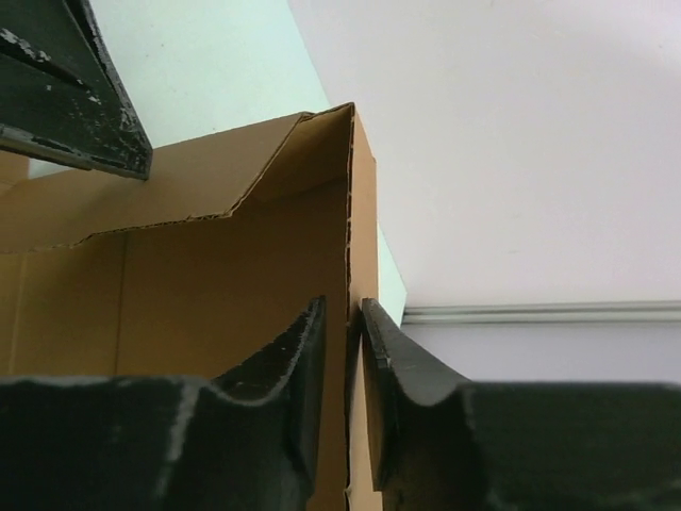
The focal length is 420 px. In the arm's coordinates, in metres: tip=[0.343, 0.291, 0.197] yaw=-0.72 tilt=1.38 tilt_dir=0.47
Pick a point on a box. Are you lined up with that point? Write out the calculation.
Box: at (171, 274)
Going straight down, the gripper lands at: (44, 328)
Offset right in the image: about 0.034 m
Offset up in the image: about 0.032 m
Image right, in the arm's axes = (cos(yaw), sin(yaw)) = (cos(-0.72), sin(-0.72)) = (0.752, -0.659)
Image up, in the arm's axes = (-sin(yaw), cos(yaw)) = (0.659, 0.752)
Move = offset right * image right + offset up * image up = 0.034 * (0.752, -0.659) + 0.032 * (0.659, 0.752) = (0.047, 0.002) m
New position = tip + move = (0.343, 0.291) + (0.047, 0.002) = (0.390, 0.293) m
Distance to move = sqrt(0.047^2 + 0.002^2) = 0.047 m
Lined up (within 0.02 m)? 0.047 >= 0.02, so no
